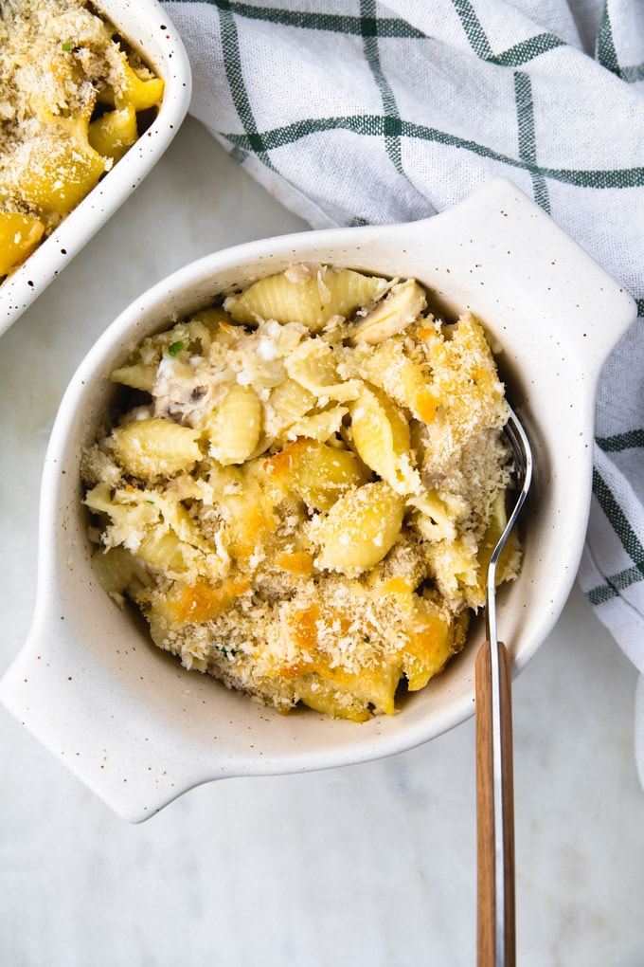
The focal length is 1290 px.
**How much does the pasta shell at (x=305, y=297) measure along its longest side?
(a) 65 millimetres (b) 41 millimetres**
b

